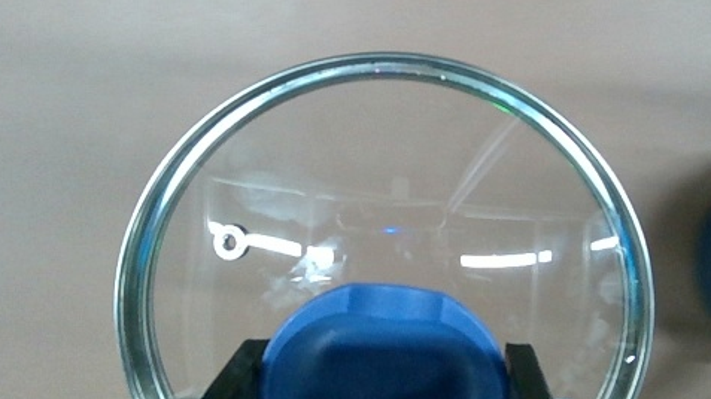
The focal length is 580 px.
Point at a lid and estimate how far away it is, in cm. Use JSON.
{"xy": [397, 168], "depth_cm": 43.0}
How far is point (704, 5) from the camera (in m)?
0.412
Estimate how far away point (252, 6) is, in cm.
43.8
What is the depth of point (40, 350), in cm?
52.0
